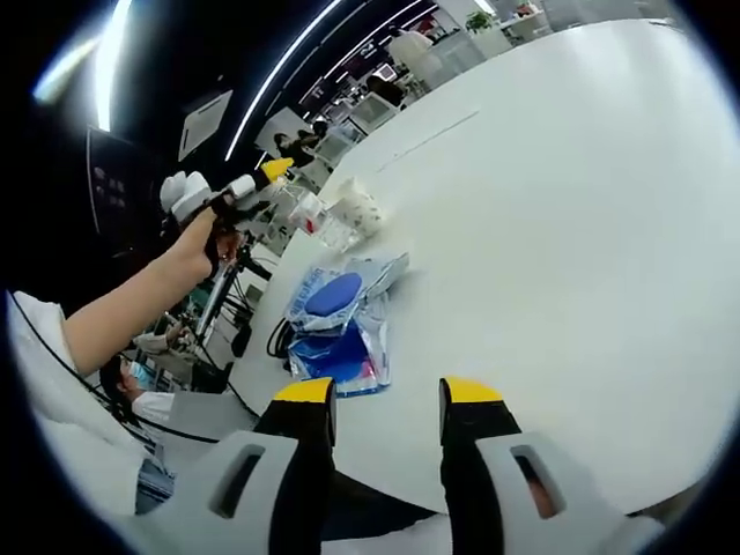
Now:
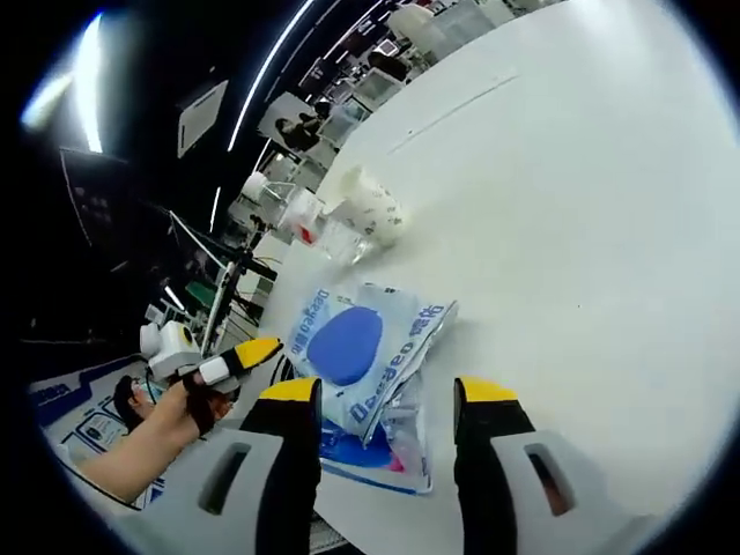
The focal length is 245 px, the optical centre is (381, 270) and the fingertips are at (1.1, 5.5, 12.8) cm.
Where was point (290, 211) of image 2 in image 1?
[300, 206]
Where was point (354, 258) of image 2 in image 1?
[344, 248]
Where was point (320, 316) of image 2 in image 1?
[316, 286]
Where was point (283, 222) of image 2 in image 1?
[293, 215]
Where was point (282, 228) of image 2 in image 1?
[290, 222]
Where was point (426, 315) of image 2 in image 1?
[389, 264]
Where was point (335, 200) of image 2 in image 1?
[334, 199]
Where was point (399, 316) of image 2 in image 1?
[373, 272]
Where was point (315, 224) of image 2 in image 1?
[317, 218]
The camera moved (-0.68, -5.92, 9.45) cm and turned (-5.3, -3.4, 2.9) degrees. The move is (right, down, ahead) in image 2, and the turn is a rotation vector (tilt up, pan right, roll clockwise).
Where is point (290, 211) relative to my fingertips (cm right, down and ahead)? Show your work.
Match in image 1: (300, 206)
Lens distortion: small
With the camera's turn undone = (300, 206) rotated by (5.3, 3.4, -2.9) degrees = (310, 186)
Disparity in y = 186 - 211 = -25 px
Pixels from centre = 186 - 270 = -84 px
Depth = (focal length × move down - pixels from centre × move ahead) / disparity = (245 × (-5.92) - (-84) × 9.45) / (-25) = (-1450.4 - (-793.8)) / (-25) = -656.6 / (-25) = 26.3 cm
Right of the camera ≈ -10.5 cm
Down from the camera ≈ -6.9 cm
From the fingertips = (right, down, depth) - fingertips = (-10.5, -6.9, 26.3) - (1.1, 5.5, 12.8) = (-11.6, -12.4, 13.5) cm
Would the fingertips close on that exact spot? no
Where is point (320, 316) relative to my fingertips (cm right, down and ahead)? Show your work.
Match in image 1: (316, 286)
Lens distortion: small
With the camera's turn undone = (316, 286) rotated by (5.3, 3.4, -2.9) degrees = (332, 266)
Disparity in y = 266 - 316 = -50 px
Pixels from centre = 266 - 270 = -4 px
Depth = (focal length × move down - pixels from centre × move ahead) / disparity = (245 × (-5.92) - (-4) × 9.45) / (-50) = (-1450.4 - (-37.8)) / (-50) = -1412.6 / (-50) = 28.3 cm
Right of the camera ≈ -7.3 cm
Down from the camera ≈ 5.5 cm
From the fingertips = (right, down, depth) - fingertips = (-7.3, 5.5, 28.3) - (1.1, 5.5, 12.8) = (-8.4, 0.0, 15.5) cm
Would the fingertips close on that exact spot? no
